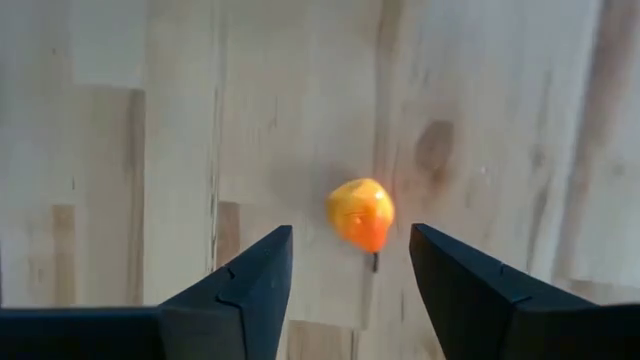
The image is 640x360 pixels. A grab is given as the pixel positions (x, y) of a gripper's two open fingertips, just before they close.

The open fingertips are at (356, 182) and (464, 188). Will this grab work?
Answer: No

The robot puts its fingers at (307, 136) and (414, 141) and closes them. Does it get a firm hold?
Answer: No

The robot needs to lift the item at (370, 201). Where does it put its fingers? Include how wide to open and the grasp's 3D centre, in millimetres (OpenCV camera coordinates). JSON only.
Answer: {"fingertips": [[308, 207], [413, 207]], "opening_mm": 53, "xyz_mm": [17, 14, 164]}

